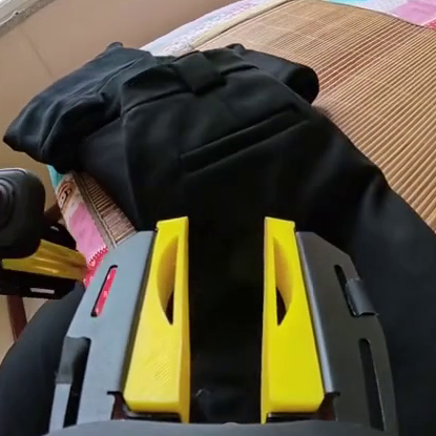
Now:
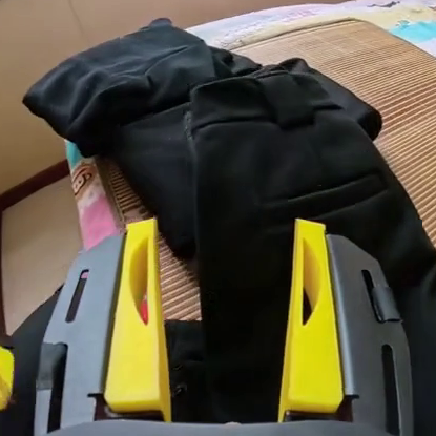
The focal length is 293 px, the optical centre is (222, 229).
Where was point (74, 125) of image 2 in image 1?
[44, 147]
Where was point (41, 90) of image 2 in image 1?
[16, 128]
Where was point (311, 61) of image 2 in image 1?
[252, 45]
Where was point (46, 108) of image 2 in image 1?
[23, 142]
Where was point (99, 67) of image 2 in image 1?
[61, 96]
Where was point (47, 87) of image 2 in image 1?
[21, 124]
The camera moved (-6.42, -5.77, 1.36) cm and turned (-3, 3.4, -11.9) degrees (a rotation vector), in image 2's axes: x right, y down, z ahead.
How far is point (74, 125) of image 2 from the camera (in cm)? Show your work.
Match in image 1: (44, 147)
Lens distortion: too large to triangulate
Depth ≈ 36.6 cm
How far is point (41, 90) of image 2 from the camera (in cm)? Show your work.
Match in image 1: (16, 128)
Lens distortion: too large to triangulate
Depth ≈ 40.3 cm
